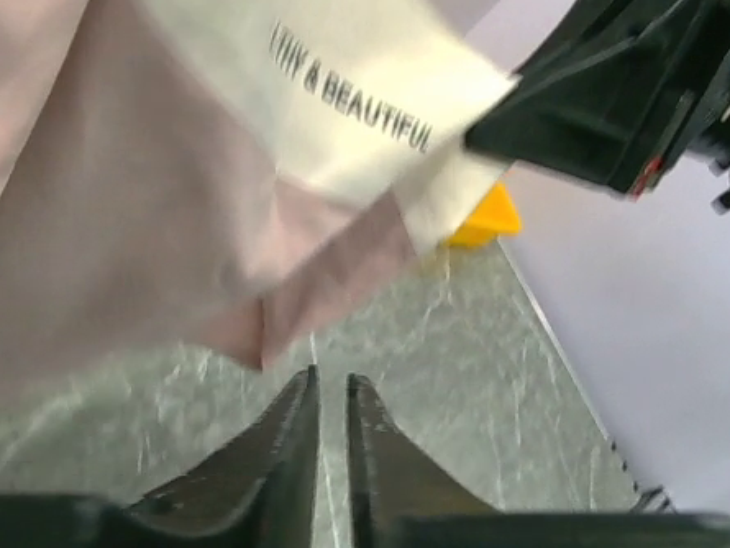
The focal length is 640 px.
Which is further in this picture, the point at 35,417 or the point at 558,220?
the point at 558,220

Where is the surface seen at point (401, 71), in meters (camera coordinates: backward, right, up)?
(-0.228, 0.013, 0.071)

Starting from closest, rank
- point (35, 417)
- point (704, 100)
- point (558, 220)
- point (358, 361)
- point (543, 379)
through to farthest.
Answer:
point (704, 100)
point (35, 417)
point (358, 361)
point (543, 379)
point (558, 220)

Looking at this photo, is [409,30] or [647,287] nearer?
[409,30]

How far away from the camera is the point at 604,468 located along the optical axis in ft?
2.626

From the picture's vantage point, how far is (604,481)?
2.576 feet

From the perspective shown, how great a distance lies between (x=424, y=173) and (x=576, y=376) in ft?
2.256

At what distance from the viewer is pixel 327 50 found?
211mm

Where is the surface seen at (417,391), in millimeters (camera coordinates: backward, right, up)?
(-642, 53, -118)

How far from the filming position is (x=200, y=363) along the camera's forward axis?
0.497 metres

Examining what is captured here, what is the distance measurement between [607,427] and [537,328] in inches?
7.38

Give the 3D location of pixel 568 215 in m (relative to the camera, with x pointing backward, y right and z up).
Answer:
(-0.916, 0.288, 0.082)

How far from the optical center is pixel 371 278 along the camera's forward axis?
10.86 inches

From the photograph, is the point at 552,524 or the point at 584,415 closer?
the point at 552,524

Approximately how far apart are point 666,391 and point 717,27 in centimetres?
68.4

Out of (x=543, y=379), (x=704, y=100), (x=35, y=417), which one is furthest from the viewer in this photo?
(x=543, y=379)

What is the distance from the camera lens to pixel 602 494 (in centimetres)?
76.8

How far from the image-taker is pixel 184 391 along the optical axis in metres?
0.475

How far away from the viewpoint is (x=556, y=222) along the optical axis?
928mm

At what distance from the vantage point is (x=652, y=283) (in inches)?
33.45

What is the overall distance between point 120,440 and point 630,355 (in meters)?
0.694

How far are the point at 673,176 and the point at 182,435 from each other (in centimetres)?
68.0

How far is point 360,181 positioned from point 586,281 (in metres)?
0.744
